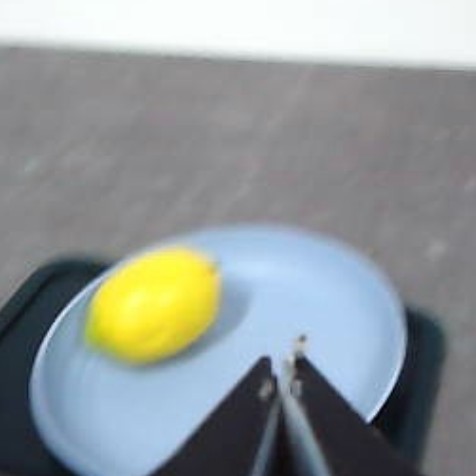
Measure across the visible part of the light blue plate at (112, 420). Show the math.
Actual size ≈ 20.2 cm
Opposite edges: (31, 398), (393, 292)
Size in the image = √((393 − 31)² + (398 − 292)²) = 377 px
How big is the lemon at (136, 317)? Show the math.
Actual size ≈ 7.8 cm
Opposite edges: (94, 346), (214, 266)
Size in the image = √((214 − 94)² + (346 − 266)²) = 144 px
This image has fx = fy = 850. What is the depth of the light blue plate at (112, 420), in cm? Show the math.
Distance from the camera = focal length × actual size ÷ size in the image = 850 × 20.2 ÷ 377 = 45.5 cm
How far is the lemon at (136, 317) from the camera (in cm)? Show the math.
Distance from the camera = focal length × actual size ÷ size in the image = 850 × 7.8 ÷ 144 = 46.0 cm
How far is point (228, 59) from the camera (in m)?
0.82
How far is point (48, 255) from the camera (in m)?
0.59
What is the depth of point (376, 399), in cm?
42.5
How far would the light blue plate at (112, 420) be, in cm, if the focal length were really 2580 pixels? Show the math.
Distance from the camera = focal length × actual size ÷ size in the image = 2580 × 20.2 ÷ 377 = 138.2 cm
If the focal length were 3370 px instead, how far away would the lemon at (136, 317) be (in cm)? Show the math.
Distance from the camera = focal length × actual size ÷ size in the image = 3370 × 7.8 ÷ 144 = 182.5 cm
